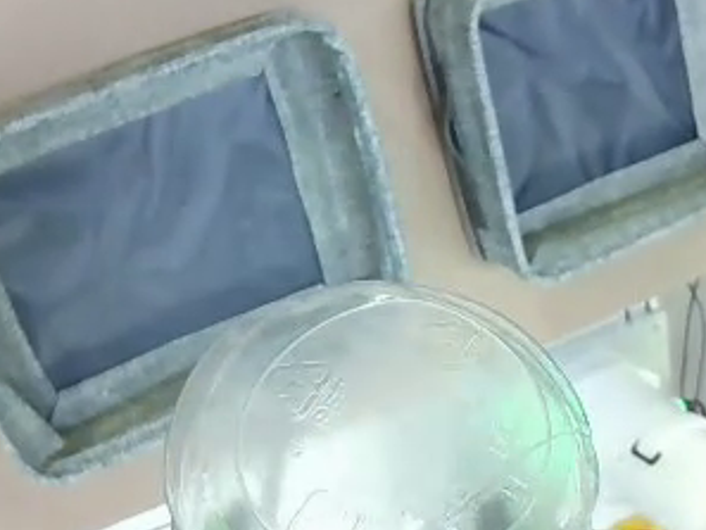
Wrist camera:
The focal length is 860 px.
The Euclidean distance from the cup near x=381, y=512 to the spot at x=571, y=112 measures 61.2 cm.
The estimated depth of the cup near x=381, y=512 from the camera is 9.9 cm.
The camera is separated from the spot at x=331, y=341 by 11.7 cm.
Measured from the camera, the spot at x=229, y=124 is 56.9 cm away.
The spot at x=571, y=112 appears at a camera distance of 66.7 cm.
